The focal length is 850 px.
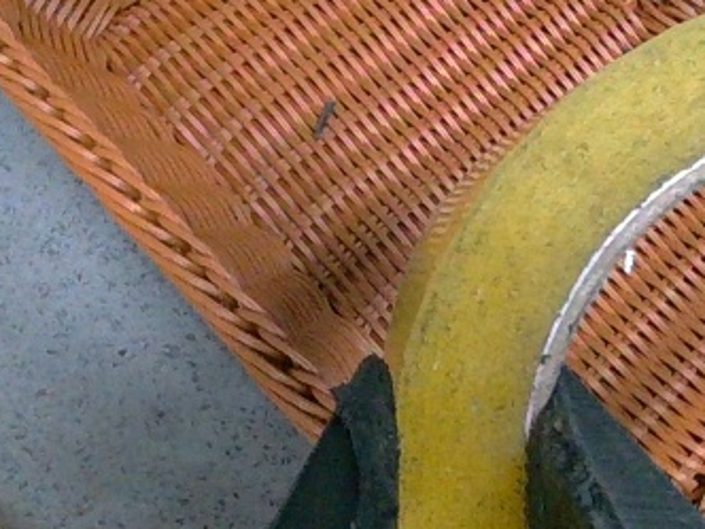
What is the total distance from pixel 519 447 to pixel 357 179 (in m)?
0.220

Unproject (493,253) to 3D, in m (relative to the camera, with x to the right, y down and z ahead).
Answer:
(0.015, -0.001, 0.092)

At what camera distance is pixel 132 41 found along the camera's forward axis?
12.85 inches

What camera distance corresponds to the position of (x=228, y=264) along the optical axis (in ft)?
0.799

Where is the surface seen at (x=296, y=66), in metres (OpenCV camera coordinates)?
(-0.021, -0.075, 0.322)

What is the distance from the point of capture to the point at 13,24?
0.276 m

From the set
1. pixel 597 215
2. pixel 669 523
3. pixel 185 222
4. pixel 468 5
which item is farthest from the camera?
pixel 468 5

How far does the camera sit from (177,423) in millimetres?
288

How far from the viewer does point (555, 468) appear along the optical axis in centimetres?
8.5

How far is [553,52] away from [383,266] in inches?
4.31

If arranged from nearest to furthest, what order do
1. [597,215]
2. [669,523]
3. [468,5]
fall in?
[669,523], [597,215], [468,5]

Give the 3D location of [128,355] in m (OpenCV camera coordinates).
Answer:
(-0.077, 0.031, 0.296)

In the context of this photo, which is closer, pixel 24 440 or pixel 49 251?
pixel 24 440

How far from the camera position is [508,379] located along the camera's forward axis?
0.092 metres

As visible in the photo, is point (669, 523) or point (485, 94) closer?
point (669, 523)

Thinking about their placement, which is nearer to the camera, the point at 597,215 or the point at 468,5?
the point at 597,215

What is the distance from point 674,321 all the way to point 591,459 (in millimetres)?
220

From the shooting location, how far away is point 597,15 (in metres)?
0.327

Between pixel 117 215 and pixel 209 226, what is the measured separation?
2.8 cm

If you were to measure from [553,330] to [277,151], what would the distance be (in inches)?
9.00

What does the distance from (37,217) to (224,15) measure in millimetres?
104

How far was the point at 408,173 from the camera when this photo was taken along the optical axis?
12.05 inches

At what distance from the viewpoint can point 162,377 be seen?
11.54 inches
